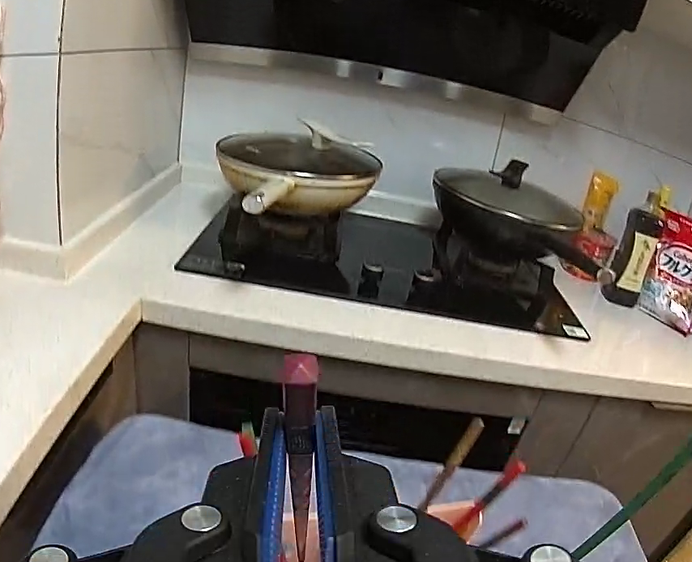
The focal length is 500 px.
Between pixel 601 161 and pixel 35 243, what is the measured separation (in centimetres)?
132.2

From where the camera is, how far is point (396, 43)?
0.997 meters

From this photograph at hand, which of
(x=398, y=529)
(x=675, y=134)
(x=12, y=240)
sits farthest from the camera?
(x=675, y=134)

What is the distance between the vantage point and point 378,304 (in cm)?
83.6

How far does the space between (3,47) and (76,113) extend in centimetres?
16.6

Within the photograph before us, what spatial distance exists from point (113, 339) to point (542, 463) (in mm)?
796

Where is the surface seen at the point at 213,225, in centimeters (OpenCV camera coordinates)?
(-26.9, -11.5, 99.1)

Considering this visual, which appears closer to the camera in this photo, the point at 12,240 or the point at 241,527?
the point at 241,527

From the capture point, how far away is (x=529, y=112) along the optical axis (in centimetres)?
110.1

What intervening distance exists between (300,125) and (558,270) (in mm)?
736

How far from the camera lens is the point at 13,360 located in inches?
20.51

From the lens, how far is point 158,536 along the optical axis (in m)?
0.067

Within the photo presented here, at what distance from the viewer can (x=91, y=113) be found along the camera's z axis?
71.2cm

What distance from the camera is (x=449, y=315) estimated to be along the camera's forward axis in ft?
2.771

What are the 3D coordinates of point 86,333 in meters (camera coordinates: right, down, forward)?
(-0.350, 0.070, 0.607)

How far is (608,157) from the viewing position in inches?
46.87

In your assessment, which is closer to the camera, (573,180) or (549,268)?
(549,268)

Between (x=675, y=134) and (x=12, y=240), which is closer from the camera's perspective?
(x=12, y=240)

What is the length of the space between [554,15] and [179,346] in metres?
0.950

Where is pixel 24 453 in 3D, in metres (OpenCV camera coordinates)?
(-0.326, 0.178, 0.412)

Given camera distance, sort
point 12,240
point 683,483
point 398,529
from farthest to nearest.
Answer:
point 683,483
point 12,240
point 398,529

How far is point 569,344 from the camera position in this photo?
0.840 m

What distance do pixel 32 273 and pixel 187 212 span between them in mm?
419
